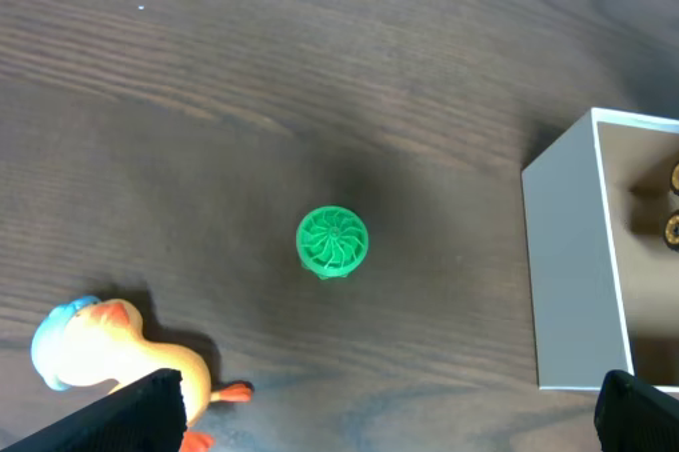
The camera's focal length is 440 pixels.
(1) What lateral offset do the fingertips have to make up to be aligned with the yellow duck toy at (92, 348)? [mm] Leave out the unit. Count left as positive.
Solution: 165
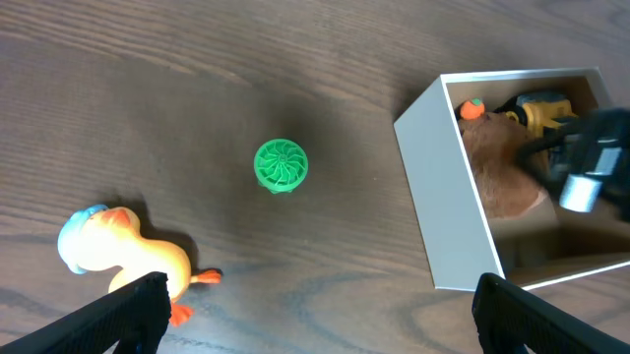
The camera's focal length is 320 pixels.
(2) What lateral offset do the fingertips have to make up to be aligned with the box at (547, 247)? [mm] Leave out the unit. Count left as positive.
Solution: -267
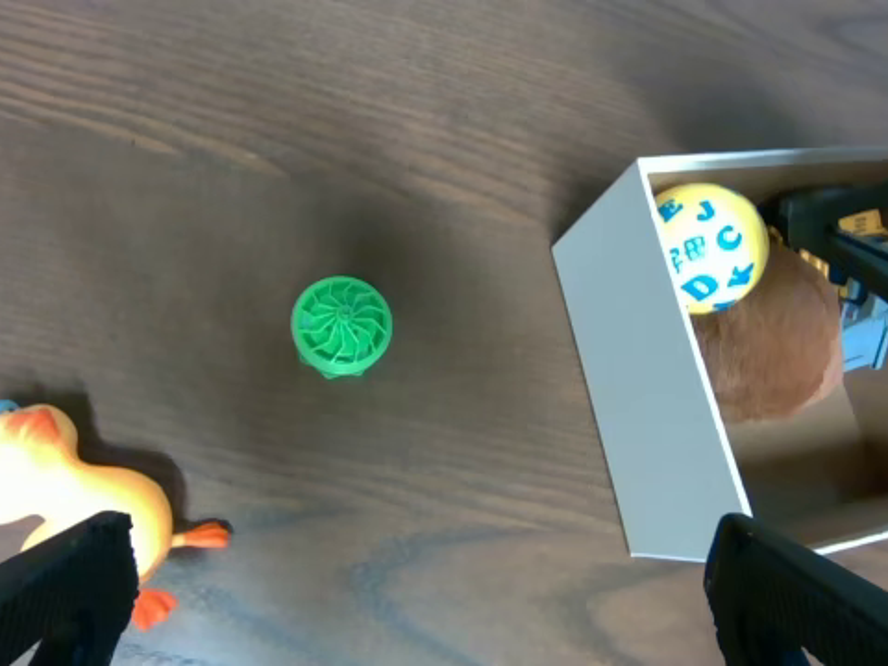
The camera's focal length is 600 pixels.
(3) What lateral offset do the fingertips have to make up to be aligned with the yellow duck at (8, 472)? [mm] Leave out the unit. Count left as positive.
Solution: 165
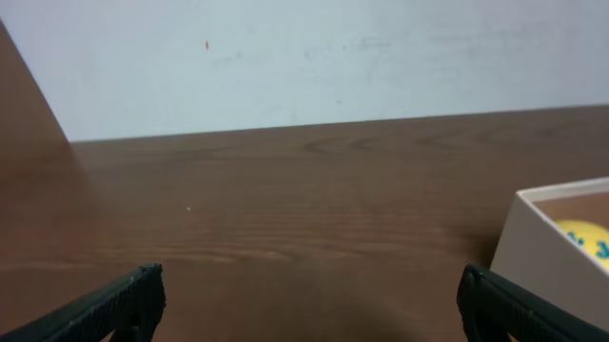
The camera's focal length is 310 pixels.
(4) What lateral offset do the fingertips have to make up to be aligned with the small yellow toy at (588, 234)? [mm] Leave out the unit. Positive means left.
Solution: -187
